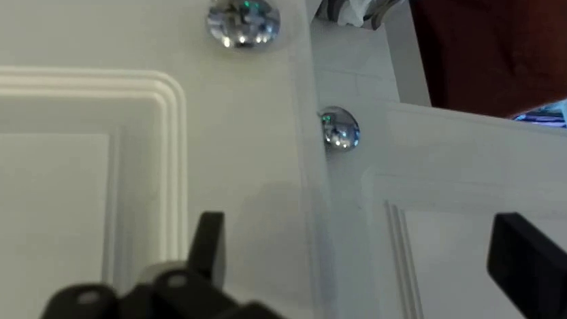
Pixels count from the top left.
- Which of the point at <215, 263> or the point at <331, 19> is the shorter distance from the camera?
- the point at <215, 263>
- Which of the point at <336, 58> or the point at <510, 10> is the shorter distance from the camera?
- the point at <336, 58>
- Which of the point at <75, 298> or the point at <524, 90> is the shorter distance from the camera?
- the point at <75, 298>
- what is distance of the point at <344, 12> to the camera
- 805 mm
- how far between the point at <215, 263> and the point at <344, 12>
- 734 mm
